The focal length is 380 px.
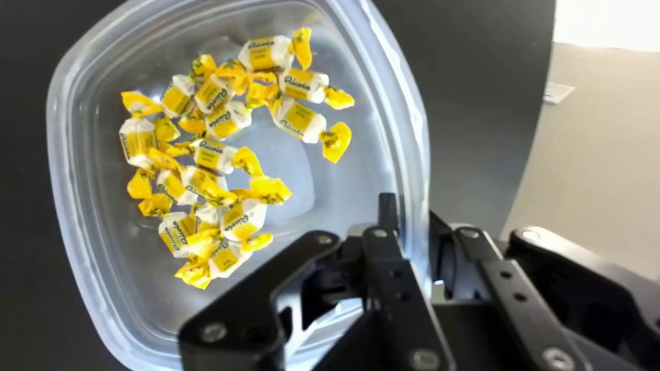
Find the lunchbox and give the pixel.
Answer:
(283, 159)

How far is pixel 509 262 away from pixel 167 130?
0.180 metres

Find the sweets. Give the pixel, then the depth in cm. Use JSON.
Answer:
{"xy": [212, 155], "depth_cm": 20.5}

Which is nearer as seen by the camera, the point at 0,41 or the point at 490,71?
the point at 0,41

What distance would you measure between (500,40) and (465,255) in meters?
0.346

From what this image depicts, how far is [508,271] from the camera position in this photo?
0.099m

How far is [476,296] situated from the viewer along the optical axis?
103 millimetres

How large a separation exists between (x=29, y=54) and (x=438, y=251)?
0.261 meters

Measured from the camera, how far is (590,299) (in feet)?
0.340

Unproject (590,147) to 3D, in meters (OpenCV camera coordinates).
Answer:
(0.606, -0.092, 0.890)

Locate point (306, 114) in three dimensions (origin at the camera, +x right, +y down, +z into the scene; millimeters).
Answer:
(-14, -38, 197)

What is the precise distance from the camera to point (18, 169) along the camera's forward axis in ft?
0.807

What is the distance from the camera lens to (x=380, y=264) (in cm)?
10.2

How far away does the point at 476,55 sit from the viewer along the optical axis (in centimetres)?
37.8

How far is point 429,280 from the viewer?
0.485ft

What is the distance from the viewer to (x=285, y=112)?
19.7 cm

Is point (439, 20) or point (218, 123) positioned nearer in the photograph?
point (218, 123)

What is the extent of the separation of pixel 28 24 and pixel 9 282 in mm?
175

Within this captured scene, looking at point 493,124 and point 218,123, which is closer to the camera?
point 218,123
